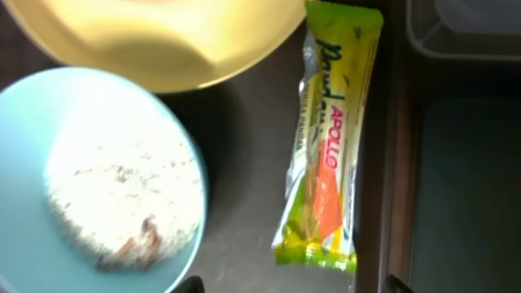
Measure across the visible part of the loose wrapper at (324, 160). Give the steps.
Physical size ≈ 12.8 cm
Edge pixels: (313, 264), (341, 5)
Size in the image = √((341 - 313)² + (264 - 5)²) = 261 px
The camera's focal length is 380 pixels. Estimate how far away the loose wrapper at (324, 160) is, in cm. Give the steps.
Distance = focal length · physical size / size in the image = 380 · 12.8 / 261 = 18.6 cm
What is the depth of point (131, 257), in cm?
21.2
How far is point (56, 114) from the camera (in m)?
0.186
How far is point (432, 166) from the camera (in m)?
0.203
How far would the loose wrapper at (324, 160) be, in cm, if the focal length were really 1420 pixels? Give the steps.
Distance = focal length · physical size / size in the image = 1420 · 12.8 / 261 = 69.6 cm
